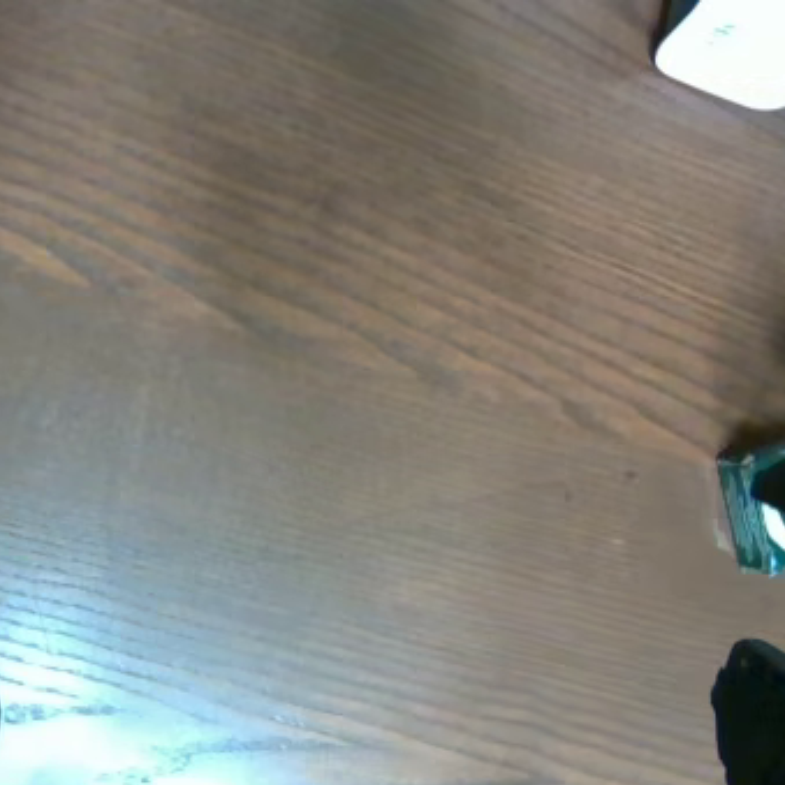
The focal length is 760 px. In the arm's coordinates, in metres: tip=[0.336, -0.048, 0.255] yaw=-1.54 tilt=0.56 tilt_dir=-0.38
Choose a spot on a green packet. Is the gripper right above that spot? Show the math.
Green packet: at (776, 545)
Spot straight below the gripper: (207, 520)
Offset right in the image ≈ 0.292 m
Offset up in the image ≈ -0.015 m
Image right, in the arm's axes = (cos(yaw), sin(yaw)) = (cos(-1.54), sin(-1.54)) = (0.031, -1.000)
Image up, in the arm's axes = (-sin(yaw), cos(yaw)) = (1.000, 0.031)
Move = offset right × image right + offset up × image up = 0.292 × (0.031, -1.000) + (-0.015) × (1.000, 0.031) = (-0.006, -0.292) m
Target = tip + move = (0.336, -0.048) + (-0.006, -0.292) = (0.330, -0.340) m
Length of the move = √((-0.006)² + (-0.292)²) = 0.292 m
Lined up (within 0.02 m)? 0.292 ≥ 0.02, so no
